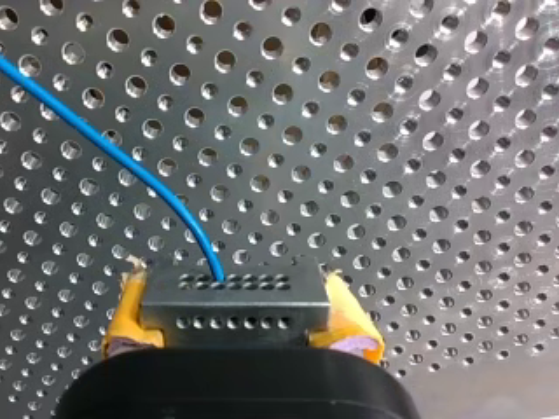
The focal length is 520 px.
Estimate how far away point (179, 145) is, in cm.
24.4
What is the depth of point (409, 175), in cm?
24.8
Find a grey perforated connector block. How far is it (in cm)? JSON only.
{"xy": [257, 309], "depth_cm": 11.1}
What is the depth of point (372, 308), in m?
0.294
